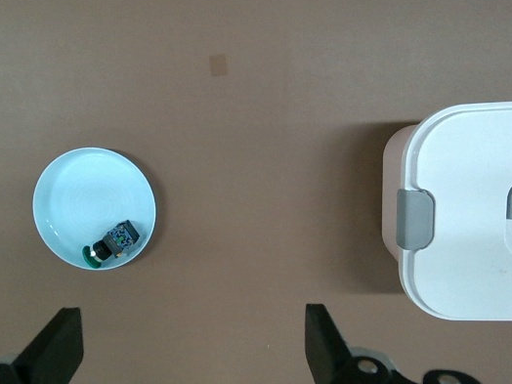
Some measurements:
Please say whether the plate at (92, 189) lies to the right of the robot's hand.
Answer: no
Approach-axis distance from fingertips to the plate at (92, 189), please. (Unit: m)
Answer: 0.407
